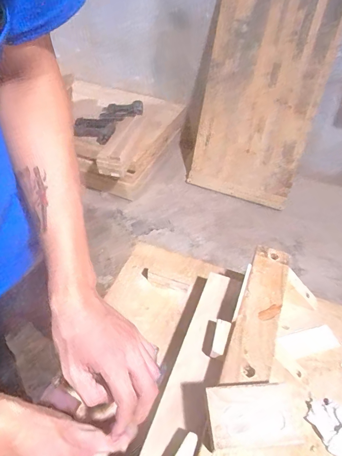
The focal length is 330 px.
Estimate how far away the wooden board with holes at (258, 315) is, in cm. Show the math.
Opposite edges: (276, 250), (243, 383)
True span ~ 19.3 cm
Span in the image = sqrt((276 - 243)**2 + (383 - 250)**2) = 137 px
Depth = focal length * true span / span in the image = 330 * 19.3 / 137 = 46.5 cm
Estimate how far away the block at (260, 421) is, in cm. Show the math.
Opposite edges: (209, 416), (302, 416)
True span ~ 10.1 cm
Span in the image = 302 - 209 = 93 px
Depth = focal length * true span / span in the image = 330 * 10.1 / 93 = 35.8 cm
